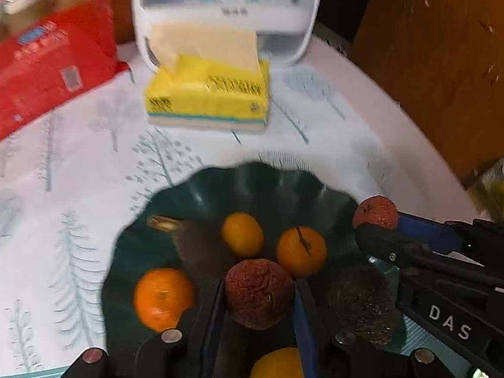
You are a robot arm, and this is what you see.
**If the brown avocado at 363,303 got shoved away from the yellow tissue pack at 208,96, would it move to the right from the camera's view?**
Yes

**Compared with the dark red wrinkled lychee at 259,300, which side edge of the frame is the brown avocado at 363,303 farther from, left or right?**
Left

